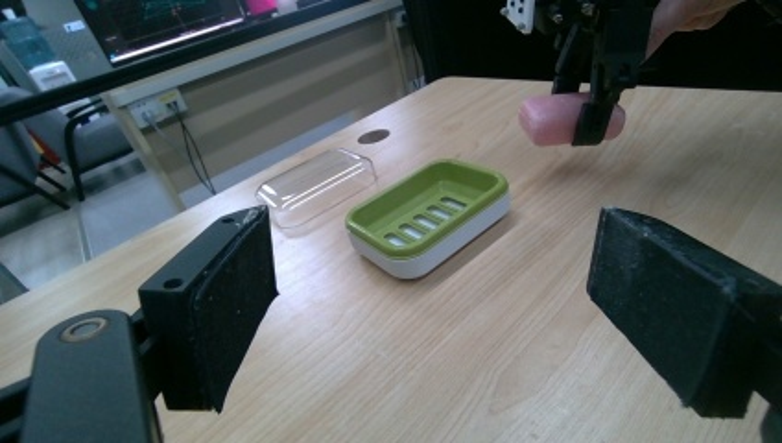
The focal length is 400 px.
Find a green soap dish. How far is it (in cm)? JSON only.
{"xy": [421, 218], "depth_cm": 35.8}
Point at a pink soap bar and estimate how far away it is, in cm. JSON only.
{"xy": [550, 113], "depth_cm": 33.4}
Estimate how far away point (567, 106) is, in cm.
33.1
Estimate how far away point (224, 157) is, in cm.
157.0
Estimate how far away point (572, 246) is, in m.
0.305
